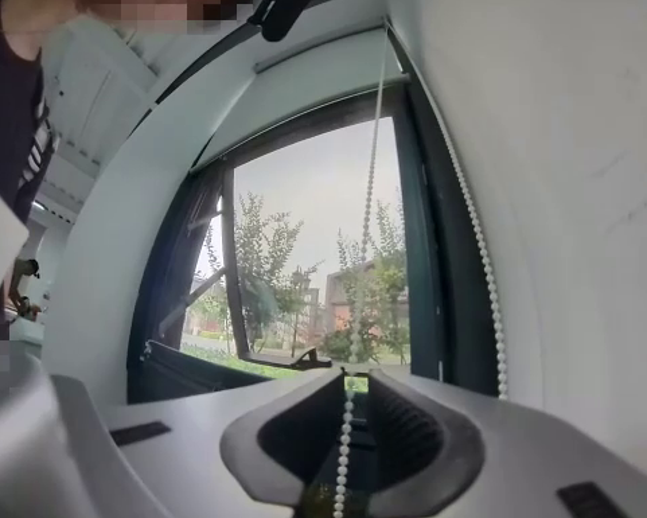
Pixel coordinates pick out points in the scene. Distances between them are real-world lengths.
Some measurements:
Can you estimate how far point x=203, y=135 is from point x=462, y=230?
36 inches.
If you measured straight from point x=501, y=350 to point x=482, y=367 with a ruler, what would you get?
1 inch.
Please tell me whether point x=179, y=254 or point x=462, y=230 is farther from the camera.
Point x=179, y=254.
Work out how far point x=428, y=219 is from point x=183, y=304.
28 inches.
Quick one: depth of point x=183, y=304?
23 inches.
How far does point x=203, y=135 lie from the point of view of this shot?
27 inches.
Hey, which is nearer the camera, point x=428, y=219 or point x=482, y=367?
Point x=482, y=367.
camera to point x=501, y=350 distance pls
5 inches.
